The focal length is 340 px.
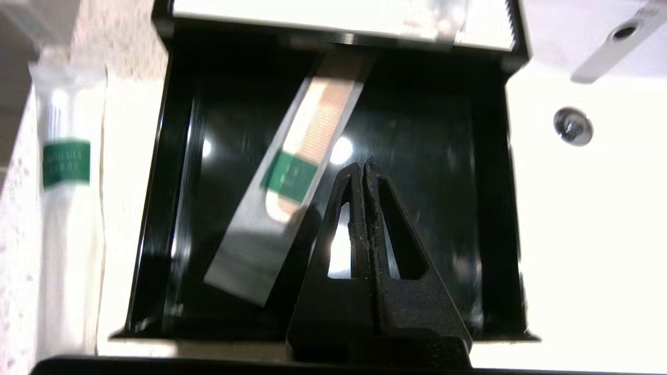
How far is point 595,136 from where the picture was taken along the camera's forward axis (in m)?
0.447

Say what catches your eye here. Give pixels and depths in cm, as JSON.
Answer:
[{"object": "comb packet", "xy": [292, 183], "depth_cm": 21.3}]

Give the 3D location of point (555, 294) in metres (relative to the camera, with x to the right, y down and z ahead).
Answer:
(0.237, 0.109, 0.359)

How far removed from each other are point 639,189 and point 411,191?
39.6 cm

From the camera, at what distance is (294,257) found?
8.24 inches

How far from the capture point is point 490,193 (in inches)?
8.50

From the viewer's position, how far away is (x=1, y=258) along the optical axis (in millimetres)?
195

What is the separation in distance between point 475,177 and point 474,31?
0.093 m

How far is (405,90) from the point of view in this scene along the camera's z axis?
0.784ft

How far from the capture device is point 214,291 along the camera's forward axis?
198mm

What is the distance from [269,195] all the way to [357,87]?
97mm

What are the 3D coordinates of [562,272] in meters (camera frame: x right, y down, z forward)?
(0.253, 0.089, 0.372)

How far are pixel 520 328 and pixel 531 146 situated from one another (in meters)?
0.317

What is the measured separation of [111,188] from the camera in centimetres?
21.4

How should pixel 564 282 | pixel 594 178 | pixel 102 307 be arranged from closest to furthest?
pixel 102 307 < pixel 564 282 < pixel 594 178

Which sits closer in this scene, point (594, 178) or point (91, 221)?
point (91, 221)

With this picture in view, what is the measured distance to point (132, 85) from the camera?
0.235 metres

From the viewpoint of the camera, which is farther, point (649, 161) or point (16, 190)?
point (649, 161)
